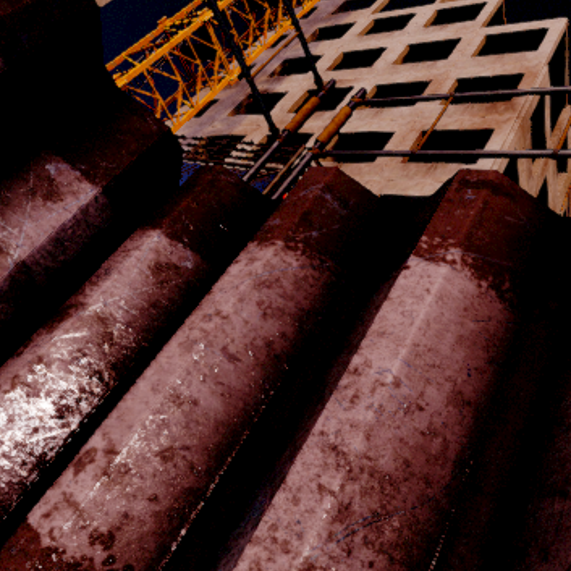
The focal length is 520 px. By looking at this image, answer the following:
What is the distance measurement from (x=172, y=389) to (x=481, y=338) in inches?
27.7

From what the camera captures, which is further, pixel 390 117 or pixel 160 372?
pixel 390 117

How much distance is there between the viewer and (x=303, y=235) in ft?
4.87

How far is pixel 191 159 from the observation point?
19.9 feet

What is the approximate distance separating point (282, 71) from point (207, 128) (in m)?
7.18

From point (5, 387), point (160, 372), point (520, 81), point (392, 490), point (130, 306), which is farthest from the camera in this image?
point (520, 81)

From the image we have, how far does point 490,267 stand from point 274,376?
58 centimetres

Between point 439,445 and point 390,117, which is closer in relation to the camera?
point 439,445

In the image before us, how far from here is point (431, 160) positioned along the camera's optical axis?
70.6 ft

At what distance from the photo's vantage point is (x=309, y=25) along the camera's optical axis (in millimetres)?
34285

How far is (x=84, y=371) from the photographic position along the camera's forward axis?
4.96 feet

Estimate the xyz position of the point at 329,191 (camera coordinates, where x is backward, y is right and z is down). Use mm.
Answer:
(-1575, 141, -282)

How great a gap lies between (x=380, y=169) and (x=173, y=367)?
18971 millimetres

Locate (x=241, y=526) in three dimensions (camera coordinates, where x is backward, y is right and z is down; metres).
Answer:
(-0.97, -0.08, 0.45)

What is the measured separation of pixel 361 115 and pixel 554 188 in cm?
1029

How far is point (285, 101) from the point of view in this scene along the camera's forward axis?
27.0 meters

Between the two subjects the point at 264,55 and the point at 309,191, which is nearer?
the point at 309,191

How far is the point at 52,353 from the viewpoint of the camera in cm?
151

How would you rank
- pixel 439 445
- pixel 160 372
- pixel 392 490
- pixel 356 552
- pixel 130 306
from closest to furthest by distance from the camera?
pixel 356 552 → pixel 392 490 → pixel 439 445 → pixel 160 372 → pixel 130 306

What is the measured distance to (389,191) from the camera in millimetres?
18048

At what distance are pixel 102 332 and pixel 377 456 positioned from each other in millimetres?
971

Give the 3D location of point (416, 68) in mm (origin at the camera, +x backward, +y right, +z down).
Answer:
(-24120, 6246, -10091)

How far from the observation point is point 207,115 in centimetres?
2940
